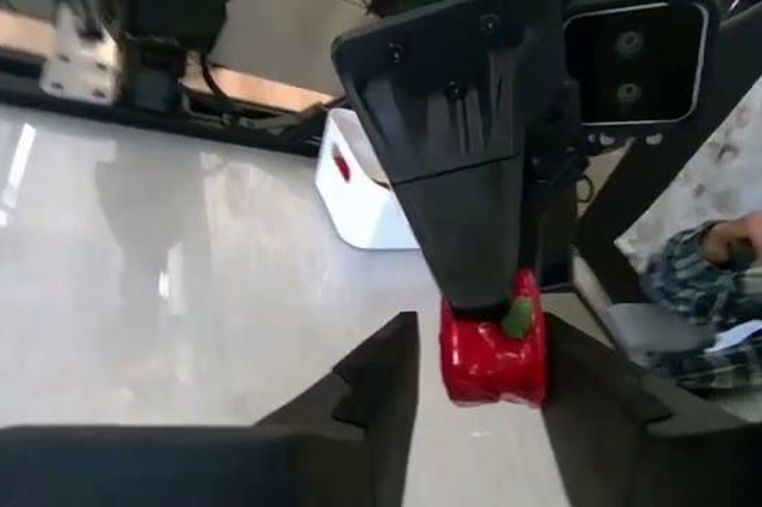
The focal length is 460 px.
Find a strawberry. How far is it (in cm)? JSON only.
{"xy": [492, 357], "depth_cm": 9.2}
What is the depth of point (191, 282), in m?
0.346
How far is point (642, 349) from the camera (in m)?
0.832
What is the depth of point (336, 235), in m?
0.463
